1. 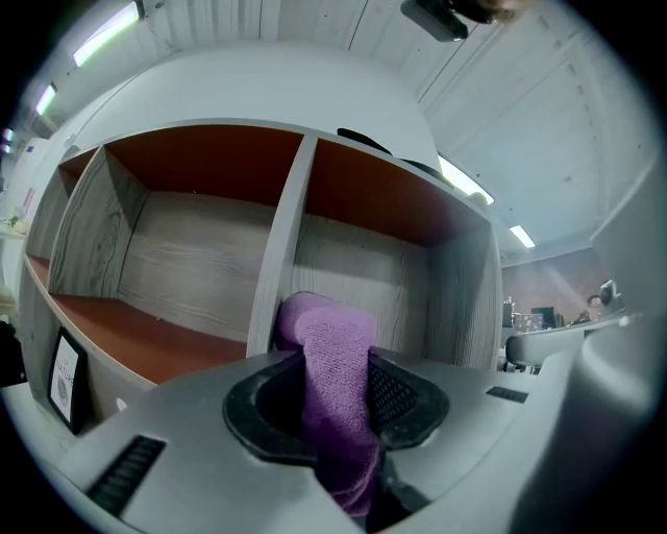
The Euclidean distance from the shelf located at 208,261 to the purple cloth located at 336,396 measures 9.0 in.
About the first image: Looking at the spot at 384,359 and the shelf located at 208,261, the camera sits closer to the spot at 384,359.
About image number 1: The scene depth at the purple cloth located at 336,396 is 2.9 in.
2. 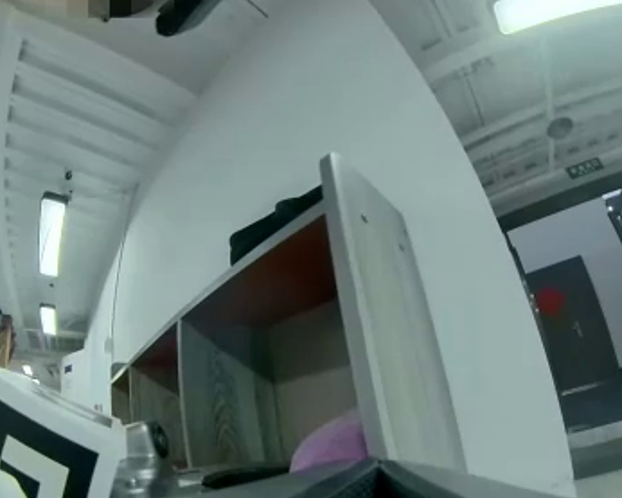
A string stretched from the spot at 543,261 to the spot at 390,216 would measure 133.2 in.
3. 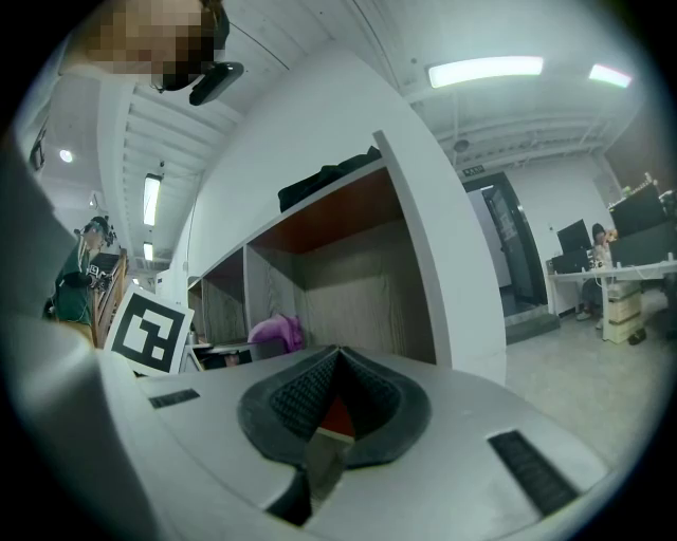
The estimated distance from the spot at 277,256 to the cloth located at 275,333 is 6.4 in.
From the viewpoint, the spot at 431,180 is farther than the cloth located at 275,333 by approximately 1.4 in.
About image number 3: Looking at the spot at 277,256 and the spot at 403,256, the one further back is the spot at 277,256.
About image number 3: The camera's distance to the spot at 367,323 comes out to 10.6 in.
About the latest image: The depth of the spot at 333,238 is 11.8 in.
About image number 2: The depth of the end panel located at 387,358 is 5.8 in.
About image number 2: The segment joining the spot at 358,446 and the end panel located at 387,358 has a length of 2.1 in.
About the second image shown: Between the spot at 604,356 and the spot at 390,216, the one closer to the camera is the spot at 390,216.
